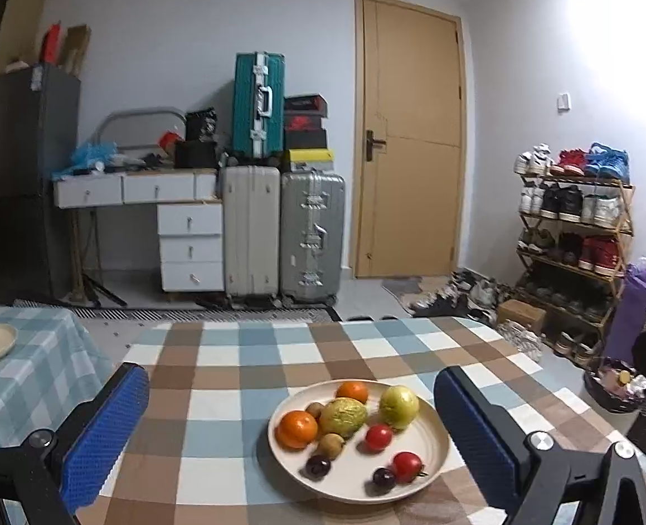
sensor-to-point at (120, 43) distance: 1.70 meters
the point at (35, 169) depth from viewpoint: 1.34 meters
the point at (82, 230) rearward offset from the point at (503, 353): 1.33 meters
